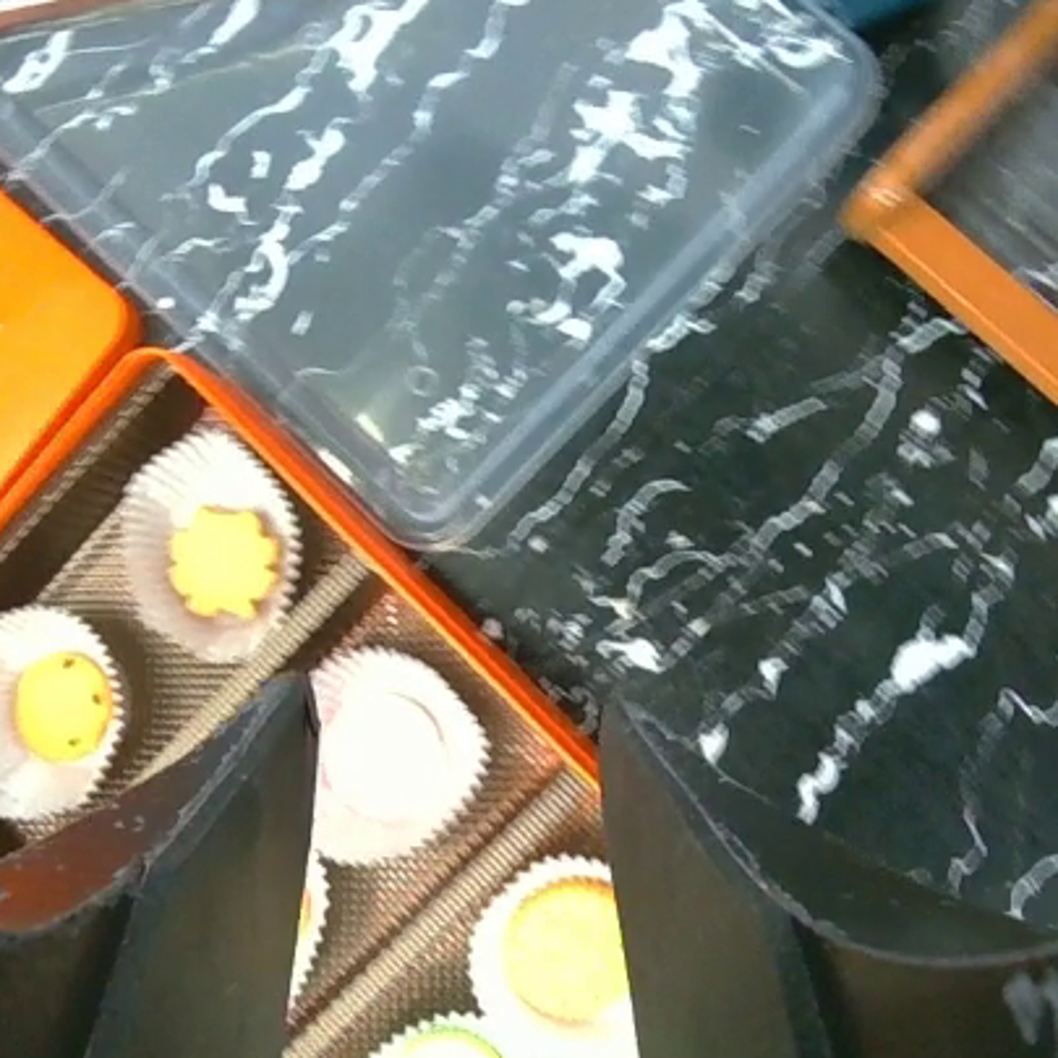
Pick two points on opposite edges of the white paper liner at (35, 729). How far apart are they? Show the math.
Actual size ≈ 8.0 cm
Endpoints: (35, 607), (35, 818)
Size in pixels = 818 - 607 = 211 px
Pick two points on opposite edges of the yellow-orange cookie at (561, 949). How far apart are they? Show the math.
Actual size ≈ 4.8 cm
Endpoints: (551, 885), (574, 1024)
Size in pixels = √((574 - 551)² + (1024 - 885)²) = 141 px
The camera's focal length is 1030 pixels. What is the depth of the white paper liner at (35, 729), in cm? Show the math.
Depth = focal length · actual size / size in pixels = 1030 · 8.0 / 211 = 39.1 cm
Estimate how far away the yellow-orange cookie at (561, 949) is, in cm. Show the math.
Depth = focal length · actual size / size in pixels = 1030 · 4.8 / 141 = 35.1 cm
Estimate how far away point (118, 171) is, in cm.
42.4
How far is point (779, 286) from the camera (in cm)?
37.7
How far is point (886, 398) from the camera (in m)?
0.369
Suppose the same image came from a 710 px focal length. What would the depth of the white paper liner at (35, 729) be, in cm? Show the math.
Depth = focal length · actual size / size in pixels = 710 · 8.0 / 211 = 26.9 cm
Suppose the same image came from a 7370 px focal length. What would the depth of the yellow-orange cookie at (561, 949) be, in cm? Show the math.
Depth = focal length · actual size / size in pixels = 7370 · 4.8 / 141 = 250.9 cm
